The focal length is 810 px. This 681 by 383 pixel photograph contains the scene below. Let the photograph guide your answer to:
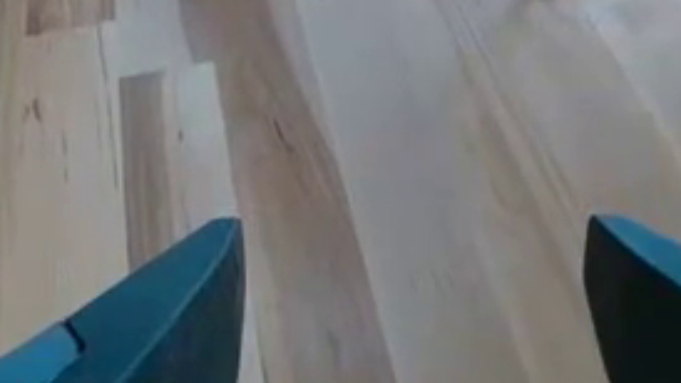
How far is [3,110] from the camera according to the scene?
1.185 feet

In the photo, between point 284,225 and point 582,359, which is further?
point 284,225

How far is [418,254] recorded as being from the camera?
1.019 feet

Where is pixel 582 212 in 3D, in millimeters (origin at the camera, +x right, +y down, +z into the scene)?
(95, 8, 317)

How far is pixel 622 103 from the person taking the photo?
347 mm

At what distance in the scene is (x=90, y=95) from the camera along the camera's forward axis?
0.364 meters

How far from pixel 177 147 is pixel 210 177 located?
22 millimetres

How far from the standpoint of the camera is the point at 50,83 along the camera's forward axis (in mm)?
370

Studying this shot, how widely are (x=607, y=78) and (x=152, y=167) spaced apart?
0.665ft

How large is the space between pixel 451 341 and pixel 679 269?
208 mm

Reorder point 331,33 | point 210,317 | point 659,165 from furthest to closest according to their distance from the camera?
point 331,33, point 659,165, point 210,317

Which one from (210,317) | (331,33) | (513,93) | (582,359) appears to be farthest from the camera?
(331,33)

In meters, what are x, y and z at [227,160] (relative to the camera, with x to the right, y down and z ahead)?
(-0.047, -0.014, 0.340)

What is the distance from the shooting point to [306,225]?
32.0 cm

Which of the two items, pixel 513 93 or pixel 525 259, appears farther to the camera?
pixel 513 93

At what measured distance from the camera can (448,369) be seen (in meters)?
0.285

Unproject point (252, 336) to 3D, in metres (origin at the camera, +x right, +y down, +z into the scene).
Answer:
(-0.031, 0.051, 0.295)

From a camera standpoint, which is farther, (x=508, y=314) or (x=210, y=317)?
(x=508, y=314)

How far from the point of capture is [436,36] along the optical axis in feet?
1.230

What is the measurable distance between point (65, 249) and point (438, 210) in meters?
0.147

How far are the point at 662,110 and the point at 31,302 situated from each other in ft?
0.878

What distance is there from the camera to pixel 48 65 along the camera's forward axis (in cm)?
37.6

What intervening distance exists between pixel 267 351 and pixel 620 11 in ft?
0.759
